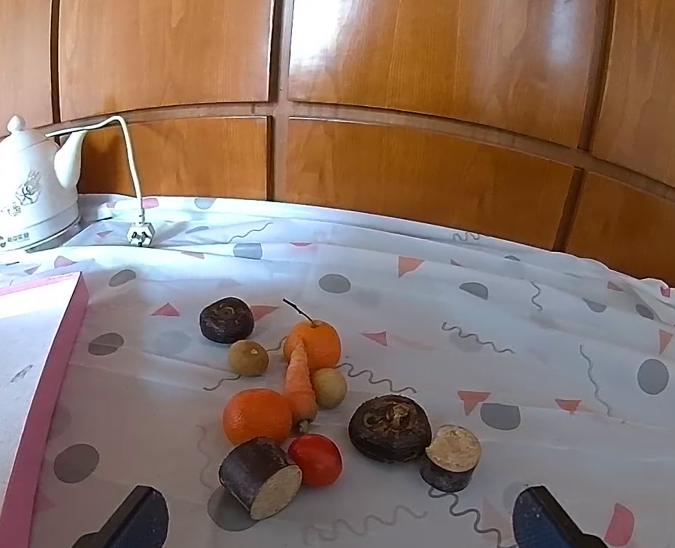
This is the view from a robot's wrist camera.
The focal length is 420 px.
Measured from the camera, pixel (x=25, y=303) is 32.7 centimeters away.
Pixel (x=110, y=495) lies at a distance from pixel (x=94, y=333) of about 16.6 centimeters.
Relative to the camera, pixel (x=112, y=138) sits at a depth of 54.1 centimeters.
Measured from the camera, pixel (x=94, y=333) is 30.6 centimeters away.
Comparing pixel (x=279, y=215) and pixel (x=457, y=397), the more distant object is pixel (x=279, y=215).
